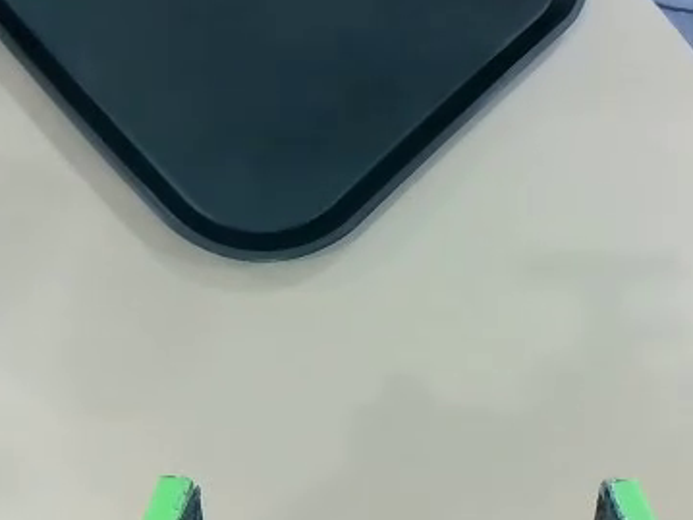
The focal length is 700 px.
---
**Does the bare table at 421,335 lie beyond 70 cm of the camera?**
no

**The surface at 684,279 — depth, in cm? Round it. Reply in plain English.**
The surface at 684,279 has a depth from the camera of 34 cm.

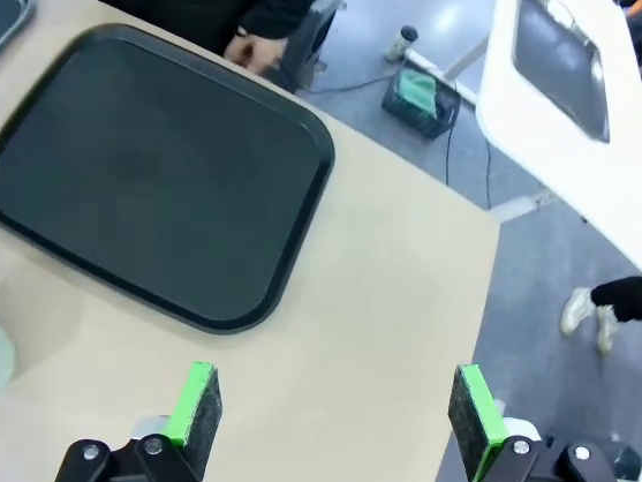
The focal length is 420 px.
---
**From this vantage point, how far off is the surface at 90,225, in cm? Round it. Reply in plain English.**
Along the camera's viewing axis, the surface at 90,225 is 36 cm out.

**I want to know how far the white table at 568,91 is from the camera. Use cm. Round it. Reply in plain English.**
The white table at 568,91 is at a depth of 70 cm.

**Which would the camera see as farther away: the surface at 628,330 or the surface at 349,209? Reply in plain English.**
Checking the surface at 628,330 against the surface at 349,209, the farther from the camera turns out to be the surface at 628,330.

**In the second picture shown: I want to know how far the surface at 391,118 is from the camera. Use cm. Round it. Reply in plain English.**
Seen from the camera, the surface at 391,118 lies at a depth of 162 cm.

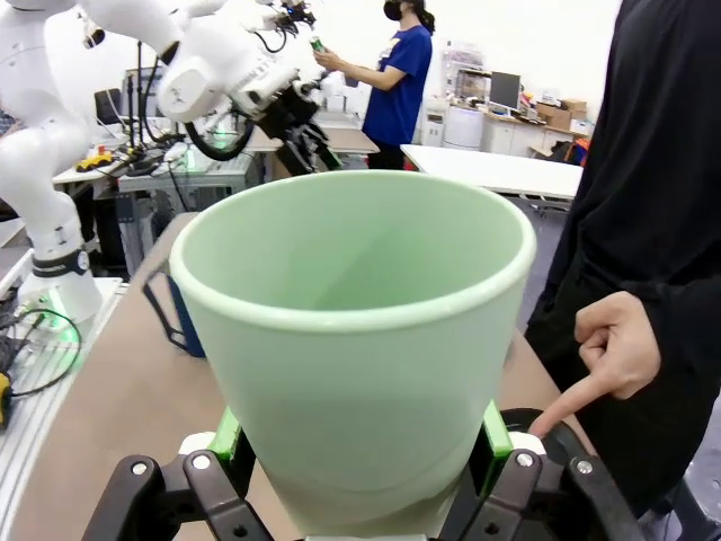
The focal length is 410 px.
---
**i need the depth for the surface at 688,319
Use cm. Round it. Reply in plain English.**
The range from the camera to the surface at 688,319 is 26 cm.

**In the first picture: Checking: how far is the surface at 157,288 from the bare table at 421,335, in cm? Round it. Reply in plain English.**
Going straight from the surface at 157,288 to the bare table at 421,335 covers 12 cm.

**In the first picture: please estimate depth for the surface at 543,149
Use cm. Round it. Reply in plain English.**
The camera sees the surface at 543,149 at a depth of 33 cm.

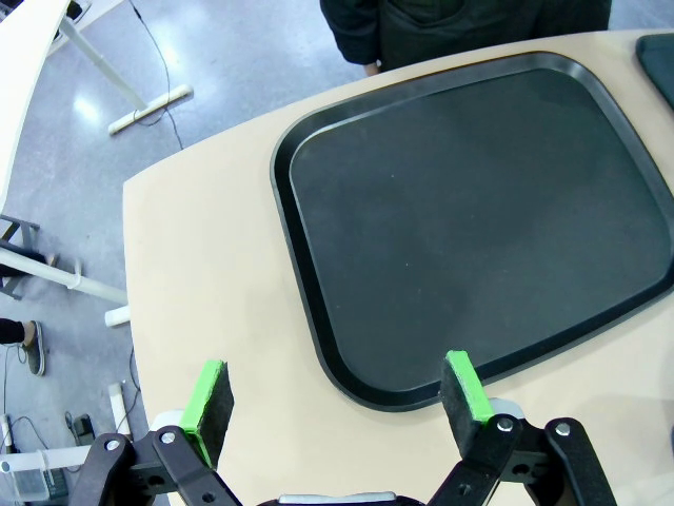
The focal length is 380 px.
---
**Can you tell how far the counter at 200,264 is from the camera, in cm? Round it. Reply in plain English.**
The distance from the camera to the counter at 200,264 is 33 cm.

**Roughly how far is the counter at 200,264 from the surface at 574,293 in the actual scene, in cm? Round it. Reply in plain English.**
A string stretched from the counter at 200,264 to the surface at 574,293 would measure 31 cm.

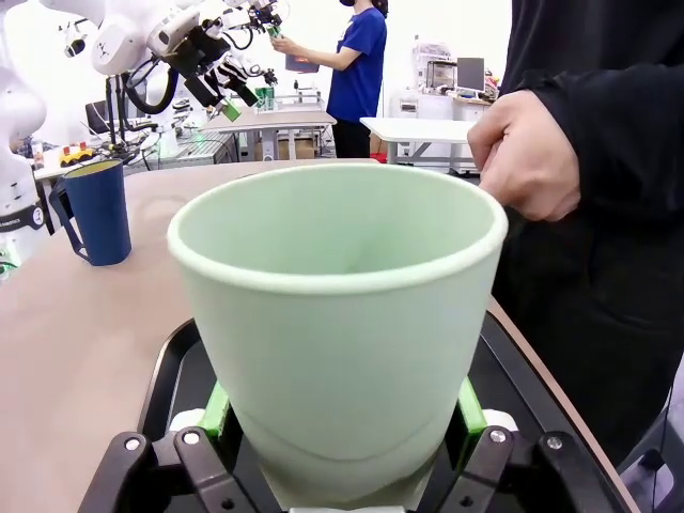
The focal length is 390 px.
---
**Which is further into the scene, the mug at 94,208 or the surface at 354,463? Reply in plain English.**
Of the mug at 94,208 and the surface at 354,463, the one farther from the camera is the mug at 94,208.

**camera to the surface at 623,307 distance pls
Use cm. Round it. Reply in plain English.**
The z-distance from the camera to the surface at 623,307 is 30 cm.

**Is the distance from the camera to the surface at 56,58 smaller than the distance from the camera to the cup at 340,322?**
no

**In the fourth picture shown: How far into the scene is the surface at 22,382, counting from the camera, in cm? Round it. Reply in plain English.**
The range from the camera to the surface at 22,382 is 139 cm.

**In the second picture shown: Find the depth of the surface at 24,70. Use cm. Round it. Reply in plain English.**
The depth at the surface at 24,70 is 36 cm.

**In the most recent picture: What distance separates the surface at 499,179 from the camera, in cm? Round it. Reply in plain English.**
Measured from the camera, the surface at 499,179 is 24 cm away.

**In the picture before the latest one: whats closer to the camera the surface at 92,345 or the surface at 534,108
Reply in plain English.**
From the camera's viewpoint, the closer of the surface at 92,345 and the surface at 534,108 is the surface at 534,108.

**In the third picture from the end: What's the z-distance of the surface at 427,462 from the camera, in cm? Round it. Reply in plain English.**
Measured from the camera, the surface at 427,462 is 9 cm away.

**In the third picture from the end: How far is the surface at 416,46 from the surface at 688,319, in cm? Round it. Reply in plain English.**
As the crow flies, the surface at 416,46 to the surface at 688,319 is 179 cm.

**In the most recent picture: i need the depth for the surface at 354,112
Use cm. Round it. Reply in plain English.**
The distance between the camera and the surface at 354,112 comes out to 185 cm.

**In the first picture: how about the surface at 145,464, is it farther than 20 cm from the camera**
yes

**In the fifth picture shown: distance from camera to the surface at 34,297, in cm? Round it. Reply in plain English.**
Looking through the camera, the surface at 34,297 is about 35 cm away.

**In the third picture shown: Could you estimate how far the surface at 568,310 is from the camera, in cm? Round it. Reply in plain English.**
The z-distance from the camera to the surface at 568,310 is 54 cm.

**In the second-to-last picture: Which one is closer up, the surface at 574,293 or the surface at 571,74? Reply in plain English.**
Of the two, the surface at 574,293 and the surface at 571,74, the one nearest the camera is the surface at 574,293.

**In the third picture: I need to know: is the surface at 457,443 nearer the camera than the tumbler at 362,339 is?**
no

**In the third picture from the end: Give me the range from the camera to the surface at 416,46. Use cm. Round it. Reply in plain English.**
The camera is separated from the surface at 416,46 by 167 cm.

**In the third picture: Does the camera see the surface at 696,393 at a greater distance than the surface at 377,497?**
yes

